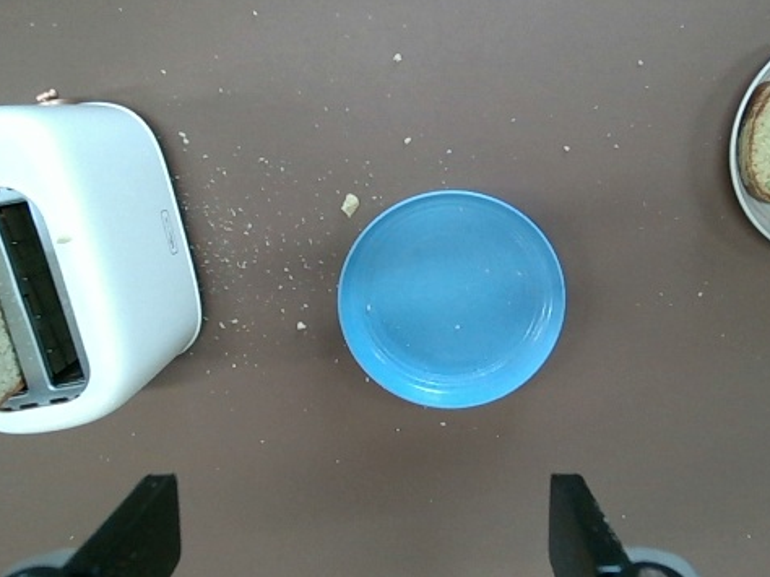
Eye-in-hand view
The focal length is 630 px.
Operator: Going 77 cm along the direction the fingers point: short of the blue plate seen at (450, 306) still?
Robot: no
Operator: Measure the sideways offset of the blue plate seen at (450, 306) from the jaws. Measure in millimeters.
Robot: That's 49 mm to the right.
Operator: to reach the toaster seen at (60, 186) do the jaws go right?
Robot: no
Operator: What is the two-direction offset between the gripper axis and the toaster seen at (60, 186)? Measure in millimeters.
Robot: You'd move 210 mm to the left and 82 mm up.
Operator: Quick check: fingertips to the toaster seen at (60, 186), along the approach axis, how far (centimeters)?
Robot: Roughly 24.1 cm ahead of the tips.
